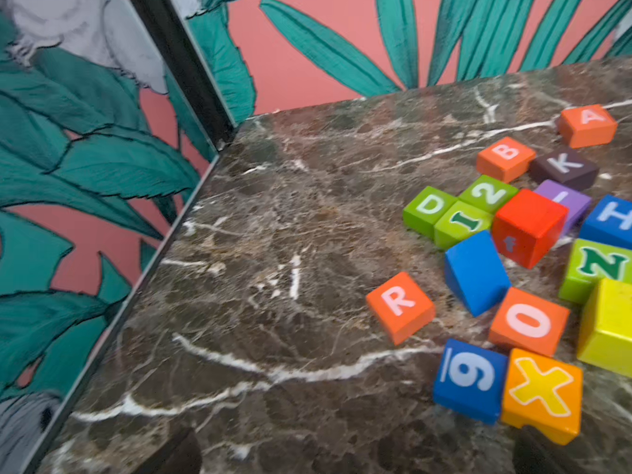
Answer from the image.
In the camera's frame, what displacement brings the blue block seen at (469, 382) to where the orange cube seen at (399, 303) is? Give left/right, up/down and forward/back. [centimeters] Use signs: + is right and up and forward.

-2.8, 3.1, 3.5

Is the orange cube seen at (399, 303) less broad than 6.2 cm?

yes

